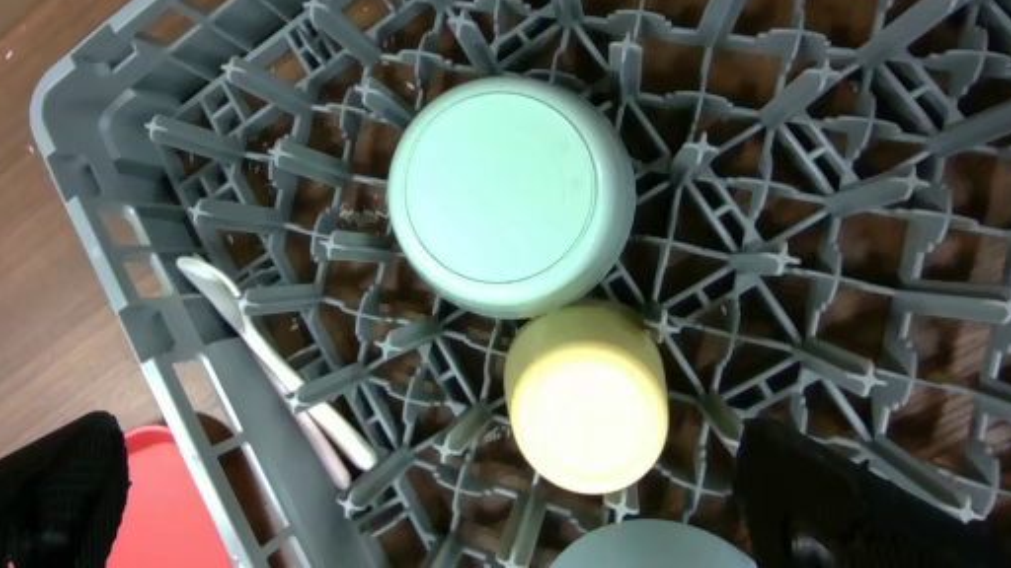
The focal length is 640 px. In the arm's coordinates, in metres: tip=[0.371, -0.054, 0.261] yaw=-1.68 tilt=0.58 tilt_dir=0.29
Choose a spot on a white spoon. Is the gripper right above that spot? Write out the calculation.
White spoon: pixel (210, 281)
Where the gripper would land: (535, 342)
Gap right in the image ≈ -0.184 m
Gap up in the image ≈ 0.022 m
Image right, in the arm's axes = (cos(yaw), sin(yaw)) = (cos(-1.68), sin(-1.68)) = (-0.109, -0.994)
Image up, in the arm's axes = (-sin(yaw), cos(yaw)) = (0.994, -0.109)
Move = gap right × image right + gap up × image up = -0.184 × (-0.109, -0.994) + 0.022 × (0.994, -0.109) = (0.042, 0.180) m
Target = tip + move = (0.371, -0.054) + (0.042, 0.180) = (0.413, 0.126) m
Length of the move = √(0.042² + 0.180²) = 0.185 m
Lined up (within 0.02 m)? 0.185 ≥ 0.02, so no
